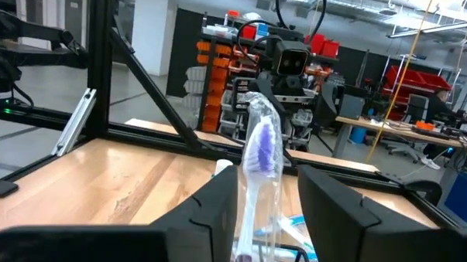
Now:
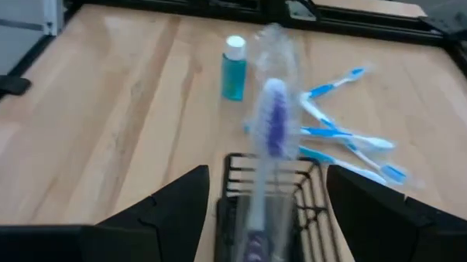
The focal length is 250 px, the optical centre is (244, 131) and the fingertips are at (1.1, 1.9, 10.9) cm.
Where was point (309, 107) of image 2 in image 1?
[290, 230]
